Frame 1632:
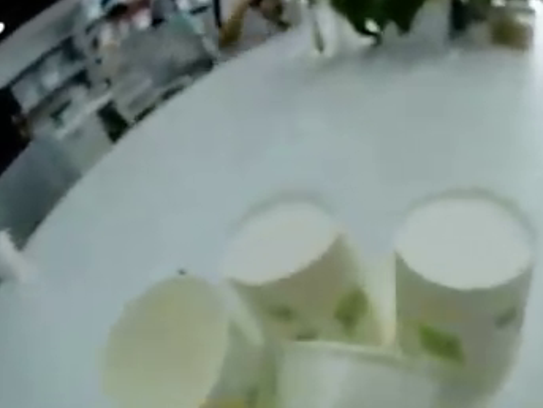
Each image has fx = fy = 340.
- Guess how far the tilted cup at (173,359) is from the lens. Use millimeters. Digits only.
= 118
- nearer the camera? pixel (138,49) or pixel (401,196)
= pixel (401,196)
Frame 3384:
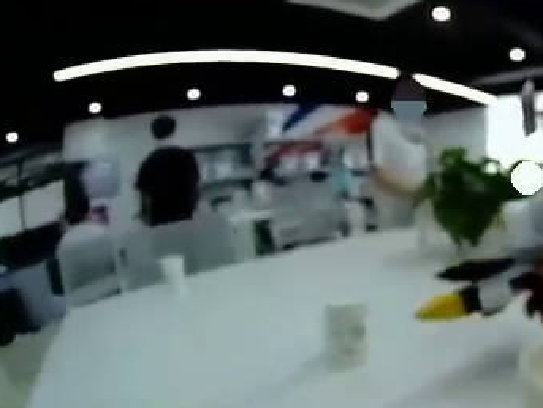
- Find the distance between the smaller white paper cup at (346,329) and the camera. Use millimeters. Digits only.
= 382
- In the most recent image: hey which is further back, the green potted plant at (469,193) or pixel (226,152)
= pixel (226,152)
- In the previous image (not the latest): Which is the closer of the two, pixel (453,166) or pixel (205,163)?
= pixel (453,166)
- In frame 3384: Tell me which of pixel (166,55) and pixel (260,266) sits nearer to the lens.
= pixel (260,266)
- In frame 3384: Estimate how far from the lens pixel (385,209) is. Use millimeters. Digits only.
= 1590
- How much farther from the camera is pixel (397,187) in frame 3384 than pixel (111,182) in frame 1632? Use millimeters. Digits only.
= 956
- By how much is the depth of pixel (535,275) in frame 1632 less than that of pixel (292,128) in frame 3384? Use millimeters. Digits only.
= 5683
